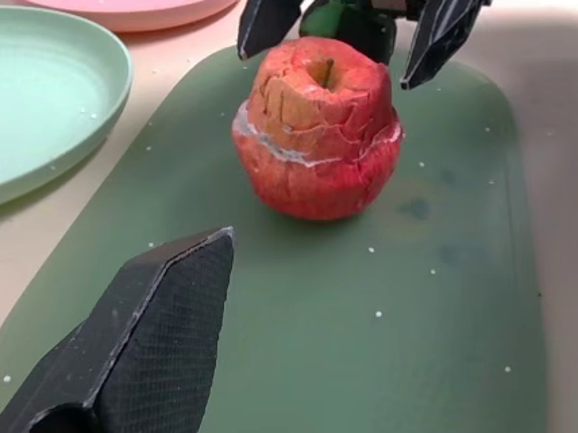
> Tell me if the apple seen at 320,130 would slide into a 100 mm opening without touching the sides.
Yes.
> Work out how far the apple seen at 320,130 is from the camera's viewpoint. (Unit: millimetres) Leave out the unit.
204
